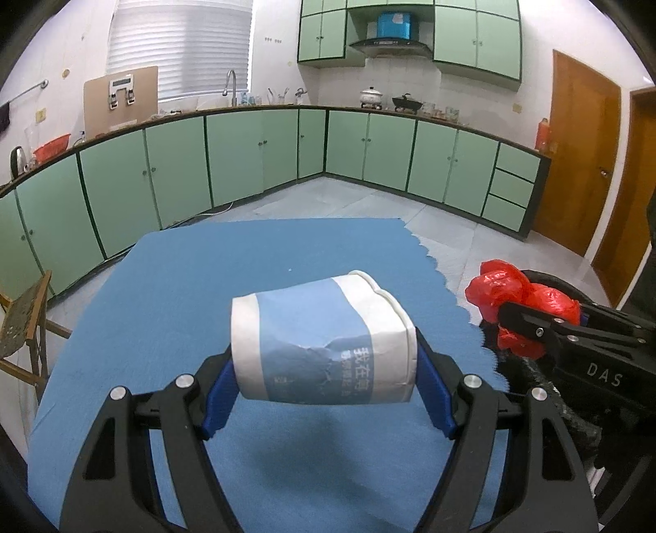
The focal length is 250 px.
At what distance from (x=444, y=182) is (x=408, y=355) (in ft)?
7.26

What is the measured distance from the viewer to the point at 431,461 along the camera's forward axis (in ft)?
0.49

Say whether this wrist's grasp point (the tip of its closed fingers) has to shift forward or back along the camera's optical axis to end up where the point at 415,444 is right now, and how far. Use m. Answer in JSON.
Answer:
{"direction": "forward", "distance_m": 0.033}

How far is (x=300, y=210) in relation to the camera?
181.0cm

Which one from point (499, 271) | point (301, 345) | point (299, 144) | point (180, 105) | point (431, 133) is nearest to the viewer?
point (301, 345)

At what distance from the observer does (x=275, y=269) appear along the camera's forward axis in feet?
1.16

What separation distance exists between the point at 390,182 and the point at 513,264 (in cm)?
133.5

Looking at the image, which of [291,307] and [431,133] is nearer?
[291,307]

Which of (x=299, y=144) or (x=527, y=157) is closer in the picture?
(x=527, y=157)

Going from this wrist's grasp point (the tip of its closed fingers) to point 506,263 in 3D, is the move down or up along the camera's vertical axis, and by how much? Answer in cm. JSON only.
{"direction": "up", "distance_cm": 3.8}

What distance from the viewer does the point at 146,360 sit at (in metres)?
0.21

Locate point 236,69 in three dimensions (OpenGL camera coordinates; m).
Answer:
(-0.876, 1.859, -1.684)

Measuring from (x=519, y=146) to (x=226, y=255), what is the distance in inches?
83.96

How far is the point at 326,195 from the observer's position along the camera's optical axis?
2.11 m

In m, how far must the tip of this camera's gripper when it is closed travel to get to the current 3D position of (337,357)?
0.04

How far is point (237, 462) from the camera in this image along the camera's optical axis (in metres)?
0.14

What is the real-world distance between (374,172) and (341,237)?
208.6 centimetres

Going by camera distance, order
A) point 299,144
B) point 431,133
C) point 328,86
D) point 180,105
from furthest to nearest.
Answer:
1. point 328,86
2. point 299,144
3. point 431,133
4. point 180,105

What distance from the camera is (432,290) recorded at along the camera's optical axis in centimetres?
32.7

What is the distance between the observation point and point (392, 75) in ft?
6.85

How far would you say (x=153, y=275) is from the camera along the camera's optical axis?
0.32 metres

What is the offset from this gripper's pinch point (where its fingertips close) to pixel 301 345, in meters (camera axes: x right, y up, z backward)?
(-0.010, 0.006, 0.041)

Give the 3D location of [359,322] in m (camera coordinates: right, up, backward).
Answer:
(0.012, -0.021, -0.098)

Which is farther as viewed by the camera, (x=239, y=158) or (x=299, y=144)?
(x=299, y=144)

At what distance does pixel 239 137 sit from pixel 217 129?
8.05 inches

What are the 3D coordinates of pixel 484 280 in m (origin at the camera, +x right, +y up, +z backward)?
(0.105, -0.008, -0.147)

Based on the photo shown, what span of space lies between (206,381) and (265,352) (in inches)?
1.01
